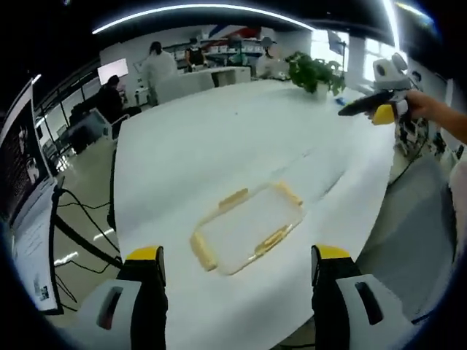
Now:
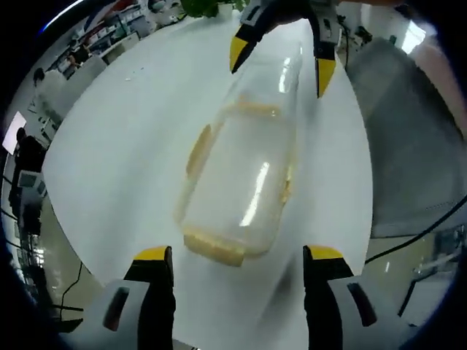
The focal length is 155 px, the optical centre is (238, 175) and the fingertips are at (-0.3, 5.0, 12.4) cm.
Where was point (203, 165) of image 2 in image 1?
[231, 208]
